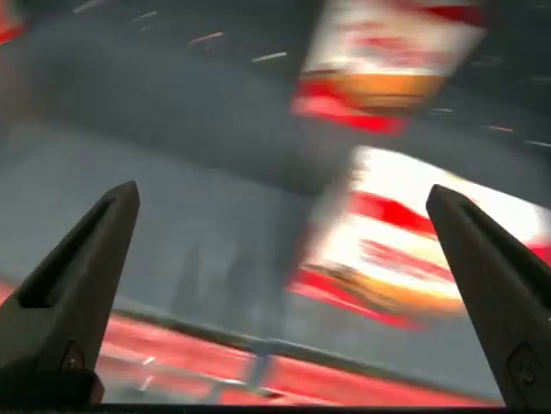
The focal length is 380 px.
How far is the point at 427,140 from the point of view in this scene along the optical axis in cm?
43.3

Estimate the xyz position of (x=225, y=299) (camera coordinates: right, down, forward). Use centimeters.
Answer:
(-4.0, 7.4, 29.8)

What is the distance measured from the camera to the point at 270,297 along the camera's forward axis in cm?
30.7

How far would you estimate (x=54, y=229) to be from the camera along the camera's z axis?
288 millimetres

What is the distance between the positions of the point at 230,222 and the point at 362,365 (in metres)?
0.158

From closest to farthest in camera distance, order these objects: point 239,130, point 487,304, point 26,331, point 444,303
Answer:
point 26,331 → point 487,304 → point 444,303 → point 239,130

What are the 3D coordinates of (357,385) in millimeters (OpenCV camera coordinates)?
(63, 139, 293)

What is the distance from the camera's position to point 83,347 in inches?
3.29

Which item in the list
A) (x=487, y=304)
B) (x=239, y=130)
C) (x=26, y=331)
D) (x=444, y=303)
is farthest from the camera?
(x=239, y=130)

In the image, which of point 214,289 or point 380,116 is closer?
point 214,289

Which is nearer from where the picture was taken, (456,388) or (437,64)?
(456,388)

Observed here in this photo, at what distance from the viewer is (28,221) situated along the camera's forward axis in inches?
11.27

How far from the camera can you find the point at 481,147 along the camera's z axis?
0.449 m

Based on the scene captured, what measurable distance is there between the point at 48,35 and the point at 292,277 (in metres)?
0.346

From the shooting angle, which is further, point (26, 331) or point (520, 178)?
point (520, 178)

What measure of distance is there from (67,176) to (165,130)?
9.8 cm

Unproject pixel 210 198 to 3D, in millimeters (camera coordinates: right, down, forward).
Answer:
(-59, -7, 337)

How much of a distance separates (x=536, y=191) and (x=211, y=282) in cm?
38.5

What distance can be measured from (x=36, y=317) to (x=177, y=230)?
0.244 metres

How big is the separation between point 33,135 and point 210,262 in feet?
0.640

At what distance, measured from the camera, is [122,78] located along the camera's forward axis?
1.225ft

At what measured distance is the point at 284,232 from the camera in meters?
0.338

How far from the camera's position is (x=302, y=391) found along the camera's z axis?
282mm
